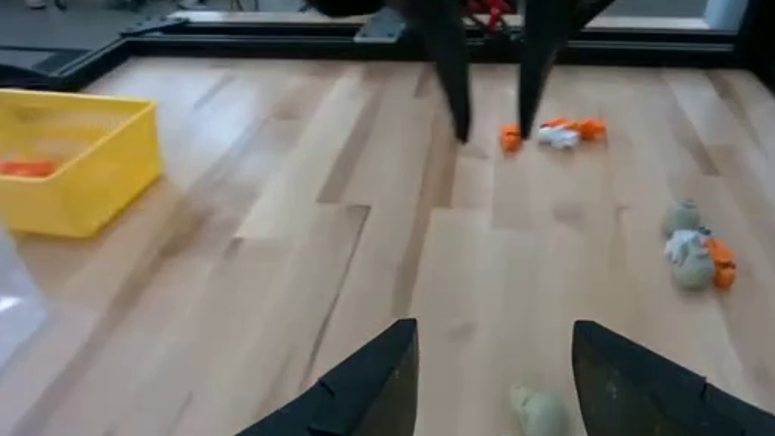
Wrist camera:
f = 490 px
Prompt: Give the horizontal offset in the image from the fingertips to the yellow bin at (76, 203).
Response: It's 25.3 centimetres left.

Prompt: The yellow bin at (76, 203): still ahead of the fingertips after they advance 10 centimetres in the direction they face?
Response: yep

